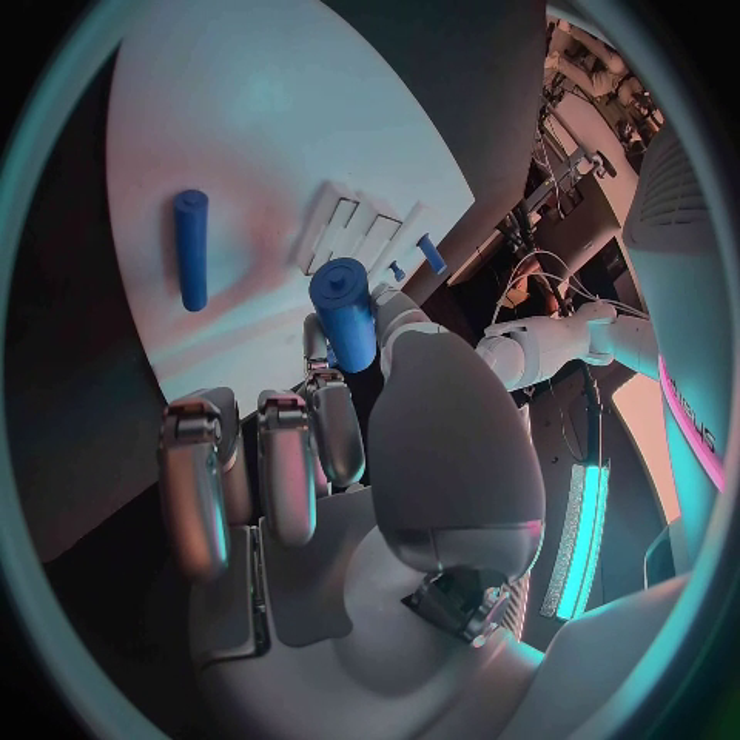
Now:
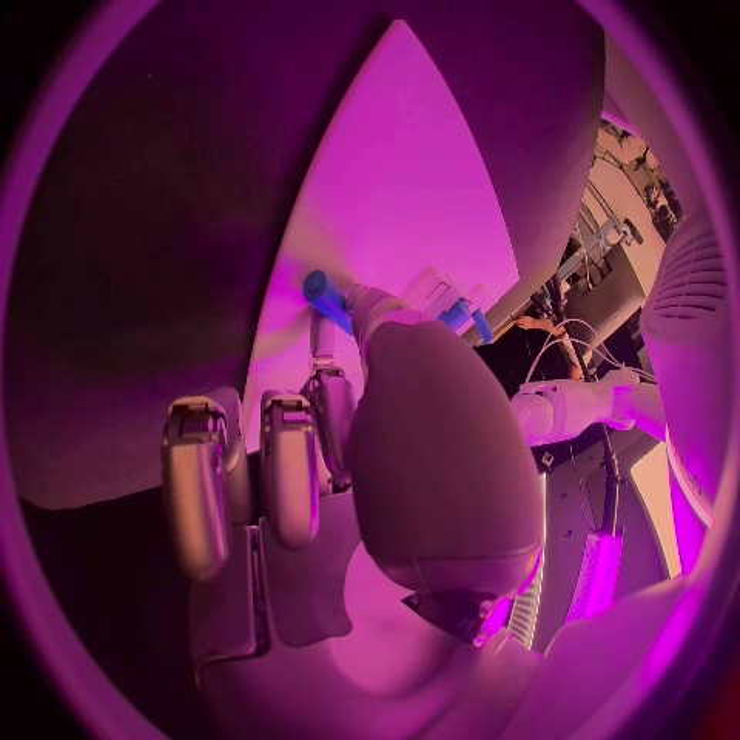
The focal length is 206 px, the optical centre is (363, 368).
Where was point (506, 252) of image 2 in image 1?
[445, 160]
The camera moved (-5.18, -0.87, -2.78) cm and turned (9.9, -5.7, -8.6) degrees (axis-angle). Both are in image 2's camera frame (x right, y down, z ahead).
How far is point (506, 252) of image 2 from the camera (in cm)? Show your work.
Match in image 1: (445, 160)
Lens distortion: too large to triangulate
Estimated depth ≈ 19.2 cm
